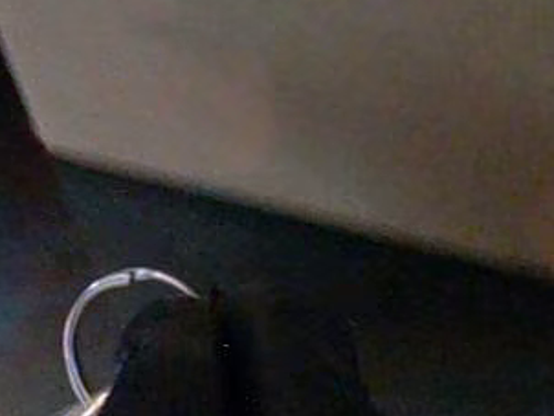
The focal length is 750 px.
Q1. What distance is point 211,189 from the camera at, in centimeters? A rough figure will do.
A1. 17 cm

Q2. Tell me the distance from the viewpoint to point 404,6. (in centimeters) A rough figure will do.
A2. 10 cm

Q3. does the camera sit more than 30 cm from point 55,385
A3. nope

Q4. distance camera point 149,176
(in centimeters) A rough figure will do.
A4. 18 cm

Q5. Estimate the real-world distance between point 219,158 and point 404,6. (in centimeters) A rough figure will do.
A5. 6 cm

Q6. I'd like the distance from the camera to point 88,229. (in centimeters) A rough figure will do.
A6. 18 cm

